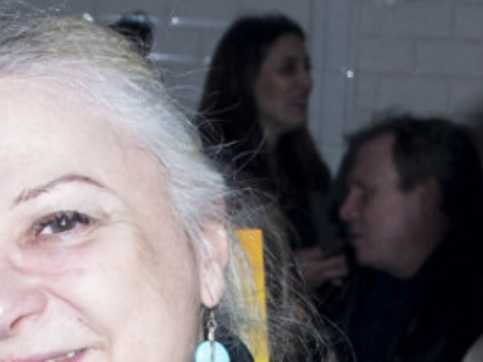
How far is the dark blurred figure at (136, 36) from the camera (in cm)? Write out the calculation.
Edge pixels: (112, 22), (150, 55)
Real span ≈ 15.9 cm
Span in pixels = sqrt((150 - 112)^2 + (55 - 22)^2) = 50 px
Focal length ≈ 1400 px
Distance from the camera = focal length * real span / span in pixels = 1400 * 15.9 / 50 = 445.2 cm
